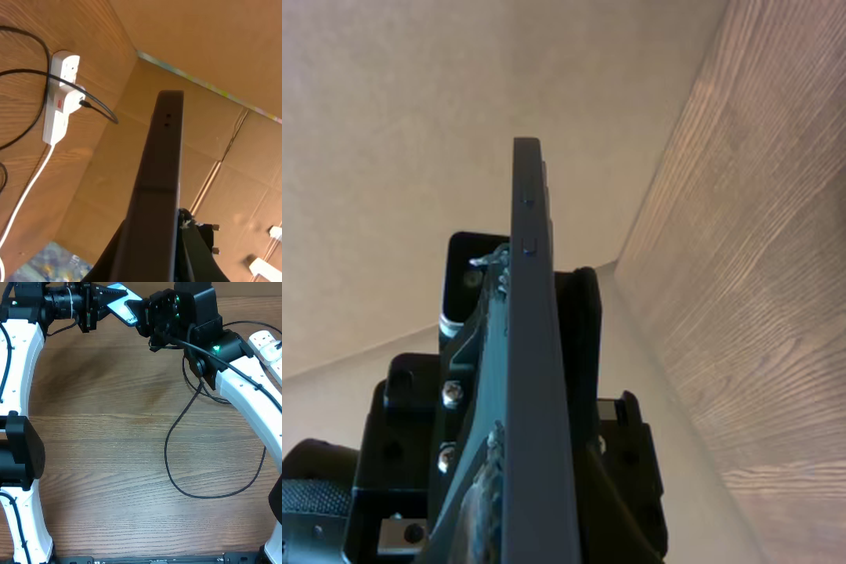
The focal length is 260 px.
- How much distance separates the camera from point 254,65 (centimeters)? Leave out the unit.
= 52.6
- how far between point 137,89 and the socket at 59,99
Give it in centimeters. Leave out the unit.
= 50.3
- What is the depth value of the socket at 59,99 (centimeters)? Leave out the unit.
= 47.8
- Camera distance of the phone at 158,172 (centimeters)? Leave out the unit.
= 8.5
- Where along the depth axis is point 6,19, counting from the camera (centimeters)? Leave out the unit.
= 33.2
- Where along the depth axis is point 229,135, counting from the camera (centimeters)? Leave out the unit.
= 89.9
- Quick check: how far is the phone at 158,172 from point 18,145 (centimeters)? Leave out the unit.
= 47.3
- i need the depth for point 18,145
Give it in centimeters. Leave out the unit.
= 49.2
